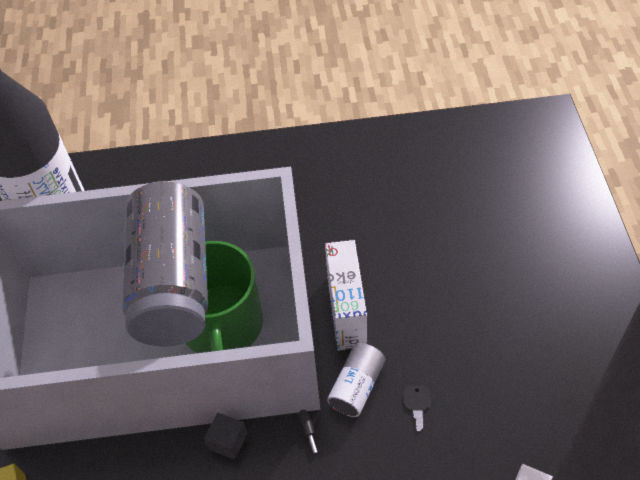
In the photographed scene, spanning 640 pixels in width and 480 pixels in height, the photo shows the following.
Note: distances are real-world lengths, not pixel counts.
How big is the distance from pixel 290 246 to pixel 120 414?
0.214 meters

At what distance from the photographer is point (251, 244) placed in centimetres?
87.3

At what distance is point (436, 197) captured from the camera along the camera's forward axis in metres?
0.915

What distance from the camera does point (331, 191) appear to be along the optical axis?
36.49 inches

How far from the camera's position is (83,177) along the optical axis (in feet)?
3.135

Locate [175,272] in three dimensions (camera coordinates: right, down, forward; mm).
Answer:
(-121, 27, 689)

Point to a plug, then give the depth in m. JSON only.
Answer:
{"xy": [308, 428], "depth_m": 0.756}

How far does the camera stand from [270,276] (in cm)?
86.1

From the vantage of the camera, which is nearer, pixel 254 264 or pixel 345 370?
pixel 345 370

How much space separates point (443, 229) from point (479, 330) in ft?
0.417

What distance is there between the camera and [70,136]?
2.229 metres

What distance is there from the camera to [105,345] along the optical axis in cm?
82.3

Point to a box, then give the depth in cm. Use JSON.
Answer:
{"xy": [346, 294], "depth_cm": 77.3}

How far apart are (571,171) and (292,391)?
42.0 centimetres

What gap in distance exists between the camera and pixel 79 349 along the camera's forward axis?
32.36 inches

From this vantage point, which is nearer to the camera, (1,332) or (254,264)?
(1,332)

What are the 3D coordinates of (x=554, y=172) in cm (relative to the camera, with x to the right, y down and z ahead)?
(26.4, -7.6, 92.8)

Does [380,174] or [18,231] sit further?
[380,174]

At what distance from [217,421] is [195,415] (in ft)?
0.078
